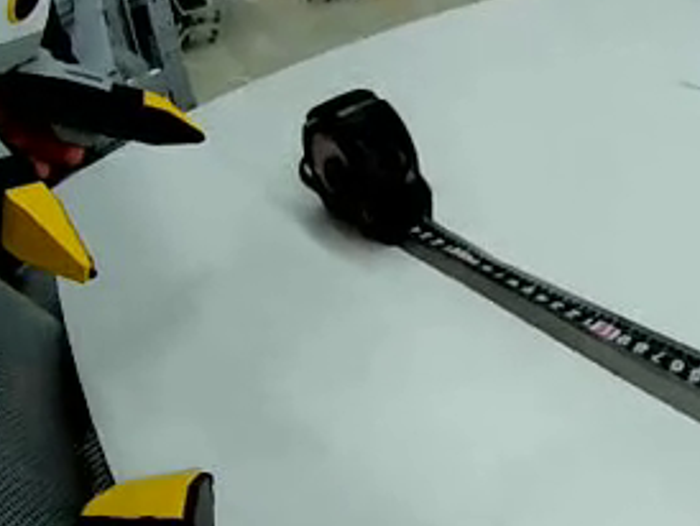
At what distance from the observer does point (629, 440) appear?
19.7 cm

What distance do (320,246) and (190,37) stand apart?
4.499 metres

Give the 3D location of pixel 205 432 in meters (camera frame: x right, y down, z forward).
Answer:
(-0.077, 0.085, 0.261)

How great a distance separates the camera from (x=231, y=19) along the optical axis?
447.0 cm

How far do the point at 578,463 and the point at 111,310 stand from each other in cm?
31.7

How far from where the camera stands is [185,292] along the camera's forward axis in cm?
35.9

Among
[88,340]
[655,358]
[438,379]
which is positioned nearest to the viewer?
[655,358]

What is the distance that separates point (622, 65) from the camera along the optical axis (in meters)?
0.498

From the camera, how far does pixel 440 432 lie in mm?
230

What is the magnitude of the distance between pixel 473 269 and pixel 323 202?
138 millimetres

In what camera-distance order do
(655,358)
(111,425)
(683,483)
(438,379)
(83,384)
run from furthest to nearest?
(83,384) → (111,425) → (438,379) → (655,358) → (683,483)

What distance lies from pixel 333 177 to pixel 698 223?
0.241 meters

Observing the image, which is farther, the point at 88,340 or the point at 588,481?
the point at 88,340

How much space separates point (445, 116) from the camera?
0.474 m

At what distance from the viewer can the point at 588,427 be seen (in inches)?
8.23

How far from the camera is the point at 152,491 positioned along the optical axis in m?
0.085

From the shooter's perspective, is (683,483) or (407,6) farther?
(407,6)

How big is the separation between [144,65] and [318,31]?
8.552 ft

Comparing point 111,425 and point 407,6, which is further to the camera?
point 407,6

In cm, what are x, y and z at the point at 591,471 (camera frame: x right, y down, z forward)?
(9.3, 8.7, 19.3)

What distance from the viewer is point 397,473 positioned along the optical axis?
0.220 metres

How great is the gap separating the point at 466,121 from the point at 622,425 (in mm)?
320

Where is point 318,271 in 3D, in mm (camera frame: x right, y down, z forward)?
(-20, 6, 340)
